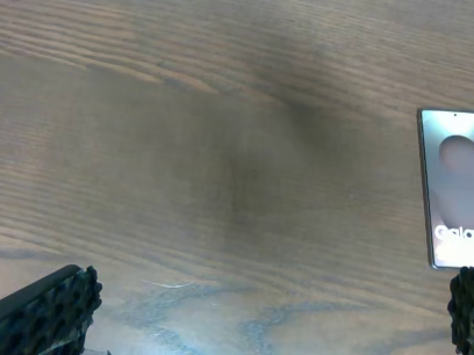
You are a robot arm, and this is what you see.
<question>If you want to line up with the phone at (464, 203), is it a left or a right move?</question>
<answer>right</answer>
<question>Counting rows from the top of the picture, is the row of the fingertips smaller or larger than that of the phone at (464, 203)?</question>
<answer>larger</answer>
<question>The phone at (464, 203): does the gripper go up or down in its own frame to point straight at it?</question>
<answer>down</answer>
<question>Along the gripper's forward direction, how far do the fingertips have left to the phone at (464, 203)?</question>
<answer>~24.5 centimetres</answer>
